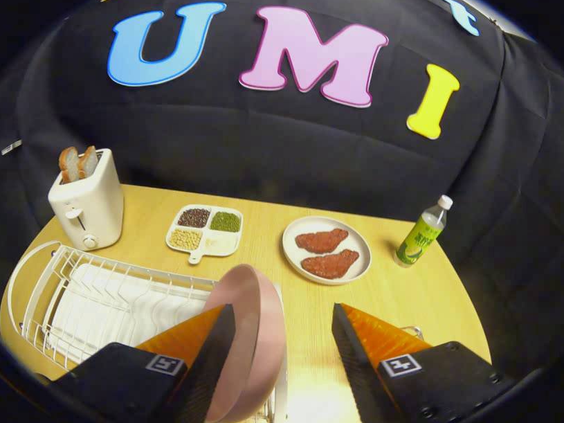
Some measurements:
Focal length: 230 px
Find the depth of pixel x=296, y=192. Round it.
About 67 cm from the camera.

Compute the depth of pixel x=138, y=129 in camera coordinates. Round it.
48 cm or so.

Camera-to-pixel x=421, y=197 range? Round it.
Approximately 77 cm.

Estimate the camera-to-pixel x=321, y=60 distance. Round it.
43 cm.

